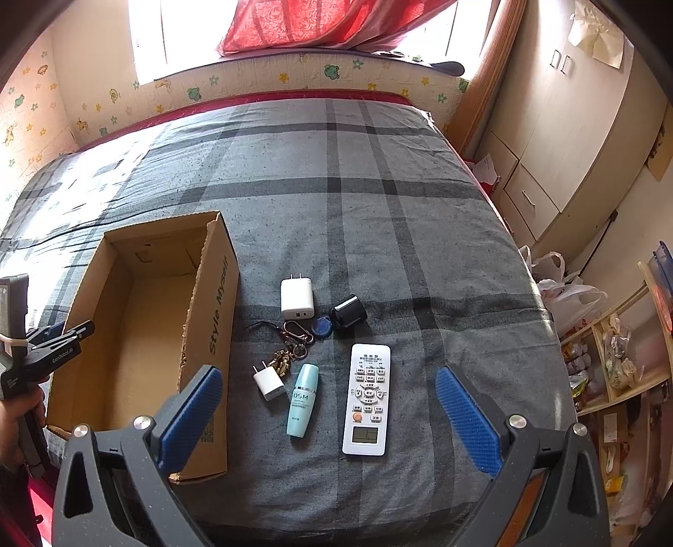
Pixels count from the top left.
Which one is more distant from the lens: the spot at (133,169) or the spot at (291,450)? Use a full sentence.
Of the spot at (133,169) and the spot at (291,450), the more remote from the camera is the spot at (133,169).
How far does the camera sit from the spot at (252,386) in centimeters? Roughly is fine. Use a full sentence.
Looking through the camera, the spot at (252,386) is about 29 centimeters away.
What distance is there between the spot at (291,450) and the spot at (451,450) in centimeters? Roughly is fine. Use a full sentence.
The direct distance between the spot at (291,450) and the spot at (451,450) works out to 19 centimeters.
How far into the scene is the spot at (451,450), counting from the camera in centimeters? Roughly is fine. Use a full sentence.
The distance between the lens and the spot at (451,450) is 25 centimeters.
